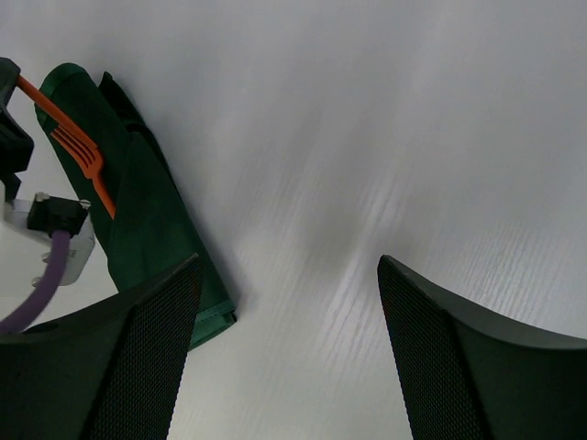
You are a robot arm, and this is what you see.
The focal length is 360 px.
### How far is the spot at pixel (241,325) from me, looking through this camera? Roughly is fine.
Roughly 27 centimeters.

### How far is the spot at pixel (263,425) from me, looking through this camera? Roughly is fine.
Roughly 26 centimeters.

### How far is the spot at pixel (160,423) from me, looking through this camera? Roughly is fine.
Roughly 10 centimeters.

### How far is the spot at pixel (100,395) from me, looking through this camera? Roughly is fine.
Roughly 7 centimeters.

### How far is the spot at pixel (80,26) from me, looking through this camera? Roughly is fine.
Roughly 31 centimeters.

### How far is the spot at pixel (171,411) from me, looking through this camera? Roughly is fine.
Roughly 11 centimeters.

